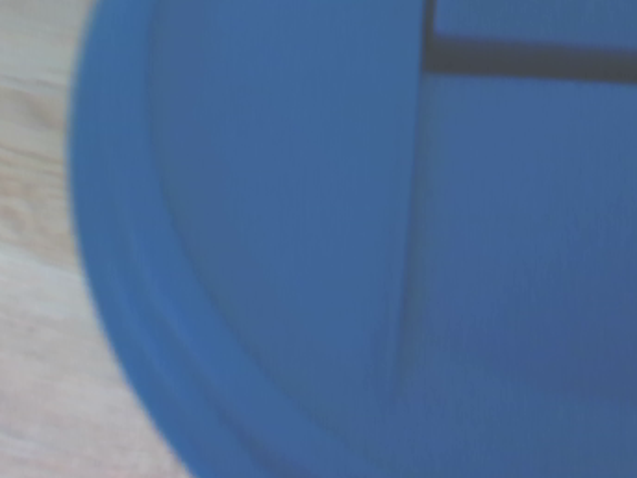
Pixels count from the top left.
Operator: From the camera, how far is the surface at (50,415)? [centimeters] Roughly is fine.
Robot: 33 cm
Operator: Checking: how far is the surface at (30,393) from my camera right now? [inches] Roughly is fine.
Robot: 13 in
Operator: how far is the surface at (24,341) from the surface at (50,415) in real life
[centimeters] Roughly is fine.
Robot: 2 cm
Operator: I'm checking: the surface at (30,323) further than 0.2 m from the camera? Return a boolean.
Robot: true
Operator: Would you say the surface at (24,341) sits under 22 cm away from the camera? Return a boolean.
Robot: false
